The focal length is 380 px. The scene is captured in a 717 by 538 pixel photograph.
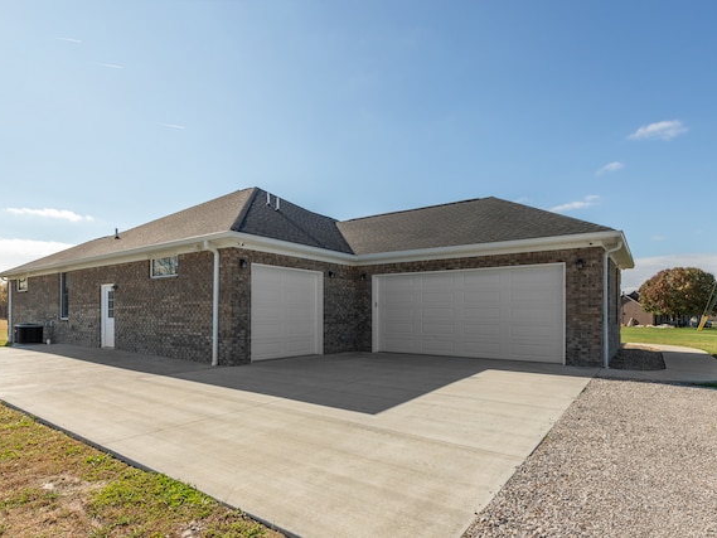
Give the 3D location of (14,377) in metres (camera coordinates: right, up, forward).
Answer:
(-7.32, -2.31, 7.91)

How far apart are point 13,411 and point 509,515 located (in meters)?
6.65

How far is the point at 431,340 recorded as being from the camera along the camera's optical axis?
1209cm

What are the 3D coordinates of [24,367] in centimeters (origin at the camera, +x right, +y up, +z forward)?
(-837, -247, 933)

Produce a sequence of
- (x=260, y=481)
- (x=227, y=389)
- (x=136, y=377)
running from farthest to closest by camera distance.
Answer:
1. (x=136, y=377)
2. (x=227, y=389)
3. (x=260, y=481)

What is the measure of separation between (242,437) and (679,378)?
899 cm

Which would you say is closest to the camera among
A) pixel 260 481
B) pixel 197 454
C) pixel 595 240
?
pixel 260 481

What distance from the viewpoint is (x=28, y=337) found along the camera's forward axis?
15.5m

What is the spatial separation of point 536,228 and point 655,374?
4387 millimetres

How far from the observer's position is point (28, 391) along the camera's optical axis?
660 centimetres

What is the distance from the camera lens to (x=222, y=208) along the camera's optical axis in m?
12.5

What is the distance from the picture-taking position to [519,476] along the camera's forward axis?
11.0 feet

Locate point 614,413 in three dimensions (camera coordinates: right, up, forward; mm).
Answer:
(3600, -2047, 5498)

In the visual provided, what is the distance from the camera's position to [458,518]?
266cm

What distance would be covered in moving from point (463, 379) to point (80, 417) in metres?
6.58

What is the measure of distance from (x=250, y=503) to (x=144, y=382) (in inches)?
231

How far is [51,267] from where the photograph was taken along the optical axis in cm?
1607

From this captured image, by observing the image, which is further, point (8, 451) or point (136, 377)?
point (136, 377)

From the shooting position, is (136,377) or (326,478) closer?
(326,478)

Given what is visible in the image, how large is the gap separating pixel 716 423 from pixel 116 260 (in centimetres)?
1546

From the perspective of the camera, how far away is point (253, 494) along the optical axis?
2.97m

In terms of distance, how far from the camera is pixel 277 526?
8.36 ft
